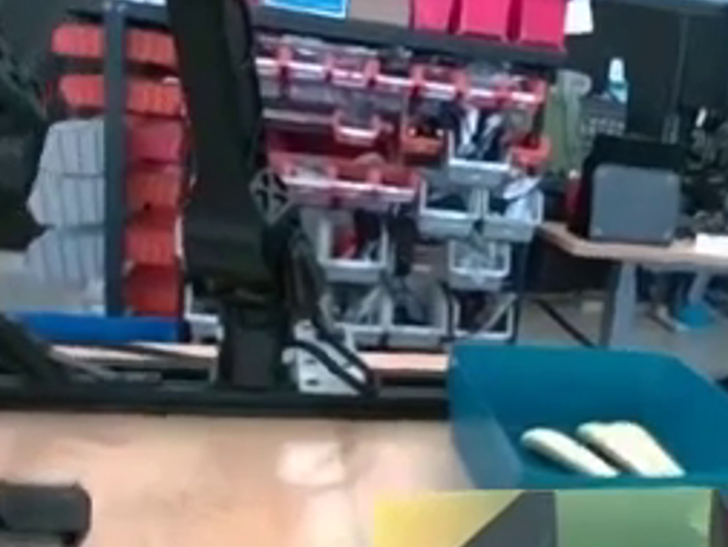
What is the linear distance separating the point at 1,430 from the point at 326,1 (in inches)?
69.81

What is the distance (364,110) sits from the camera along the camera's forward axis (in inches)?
92.62

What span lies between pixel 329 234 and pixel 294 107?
337 millimetres

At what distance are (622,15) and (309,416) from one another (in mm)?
4363

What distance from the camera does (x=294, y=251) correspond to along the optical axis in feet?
2.313

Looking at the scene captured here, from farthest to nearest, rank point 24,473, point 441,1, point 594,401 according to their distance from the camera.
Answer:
point 441,1 → point 594,401 → point 24,473

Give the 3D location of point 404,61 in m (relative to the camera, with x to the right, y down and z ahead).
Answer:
(0.109, -0.509, 2.324)

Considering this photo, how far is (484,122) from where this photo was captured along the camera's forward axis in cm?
234.6

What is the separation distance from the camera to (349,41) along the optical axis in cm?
230.5

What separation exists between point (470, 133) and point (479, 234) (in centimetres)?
25.0

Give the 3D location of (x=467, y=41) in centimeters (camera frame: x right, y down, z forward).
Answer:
(25.9, -55.6, 228.8)

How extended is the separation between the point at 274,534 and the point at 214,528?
33 millimetres

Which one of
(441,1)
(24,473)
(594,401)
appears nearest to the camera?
(24,473)

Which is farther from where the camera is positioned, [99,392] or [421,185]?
[421,185]

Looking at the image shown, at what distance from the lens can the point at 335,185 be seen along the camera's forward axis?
7.807 ft

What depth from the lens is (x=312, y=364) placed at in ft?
2.446

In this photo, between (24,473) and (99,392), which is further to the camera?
(99,392)

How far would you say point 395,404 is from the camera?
715mm

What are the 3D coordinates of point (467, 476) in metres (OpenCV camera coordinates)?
(0.070, 0.137, 0.616)

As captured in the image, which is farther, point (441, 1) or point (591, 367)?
point (441, 1)

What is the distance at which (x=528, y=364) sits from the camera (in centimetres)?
69.2

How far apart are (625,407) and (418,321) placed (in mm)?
1803

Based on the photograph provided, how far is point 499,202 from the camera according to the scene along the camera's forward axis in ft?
7.733
